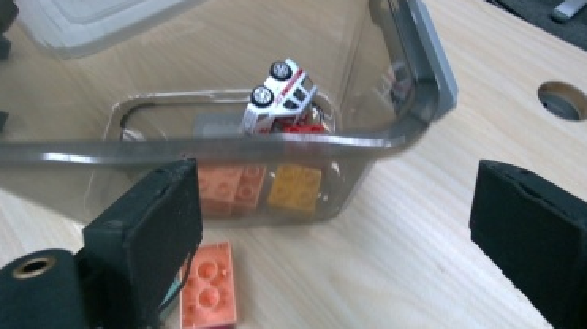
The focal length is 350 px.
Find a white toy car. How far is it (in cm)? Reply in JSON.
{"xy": [280, 98], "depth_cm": 25.3}
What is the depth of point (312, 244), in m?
0.24
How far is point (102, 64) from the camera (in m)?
0.33
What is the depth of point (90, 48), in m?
0.33
